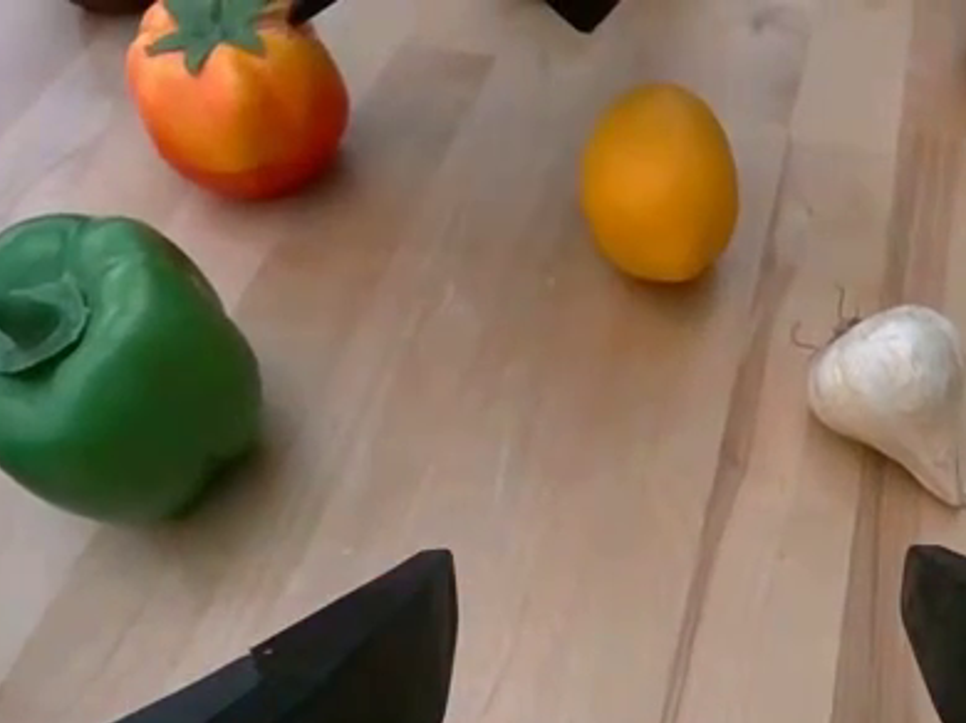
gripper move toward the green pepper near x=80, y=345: 5.5 in left; 0.5 in up; 3.9 in forward.
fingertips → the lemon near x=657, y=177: 7.7 in.
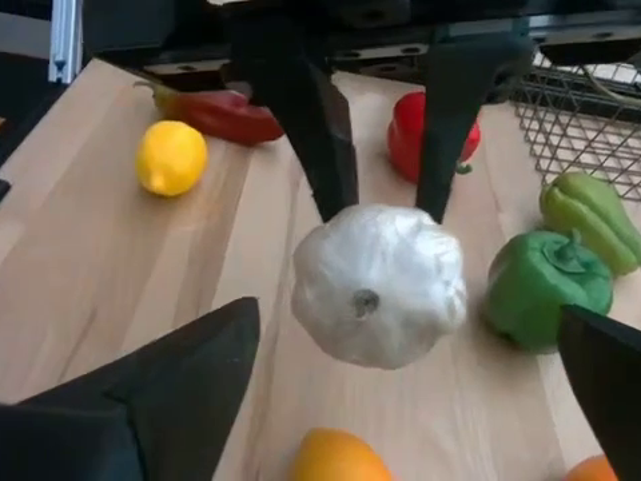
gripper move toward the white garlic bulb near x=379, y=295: 0.4 in left; 0.2 in up; 0.0 in back.
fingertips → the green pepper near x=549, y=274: 7.4 in.
